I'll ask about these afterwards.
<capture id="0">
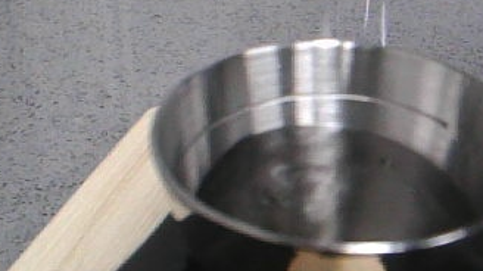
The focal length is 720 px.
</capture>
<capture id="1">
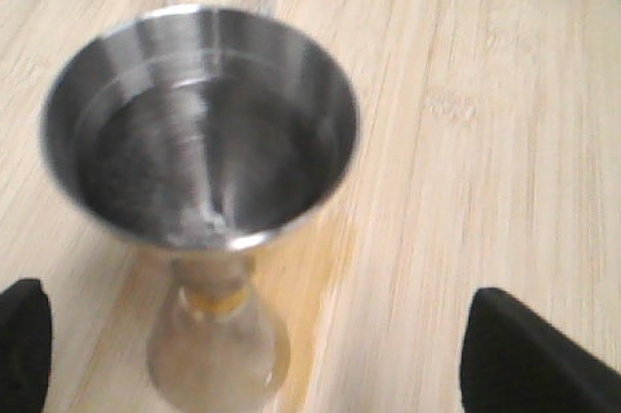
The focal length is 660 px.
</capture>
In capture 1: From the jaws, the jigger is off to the left as seen in the photo.
